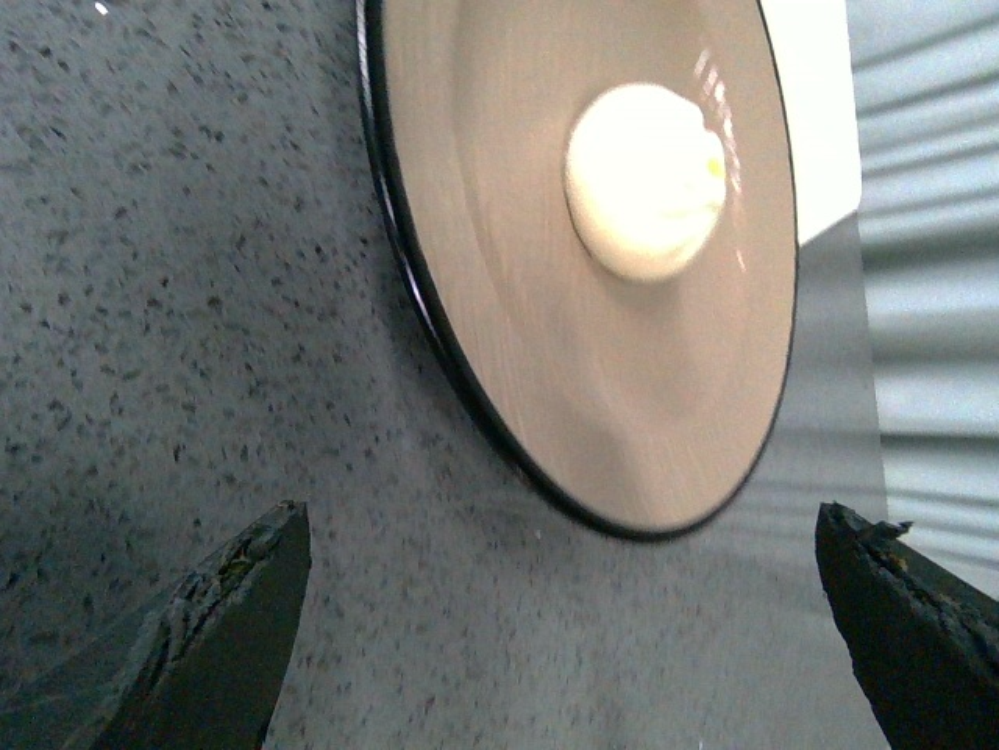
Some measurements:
- From this photo, how wide is the white bun near 647,183? [centimeters] Tell me briefly.
- The white bun near 647,183 measures 4.6 cm across.
